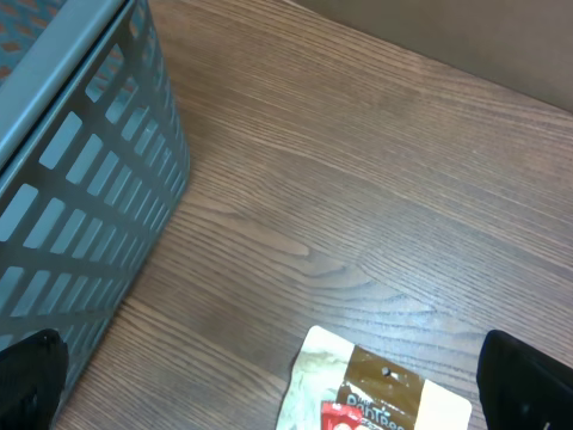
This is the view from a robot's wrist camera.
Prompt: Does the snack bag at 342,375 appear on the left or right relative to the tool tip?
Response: right

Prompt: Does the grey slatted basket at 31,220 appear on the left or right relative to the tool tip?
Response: left

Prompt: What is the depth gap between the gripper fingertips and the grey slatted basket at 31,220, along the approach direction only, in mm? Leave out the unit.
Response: 85

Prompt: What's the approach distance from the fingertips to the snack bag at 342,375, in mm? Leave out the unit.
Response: 180

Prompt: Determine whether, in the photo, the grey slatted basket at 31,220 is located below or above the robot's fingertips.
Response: above

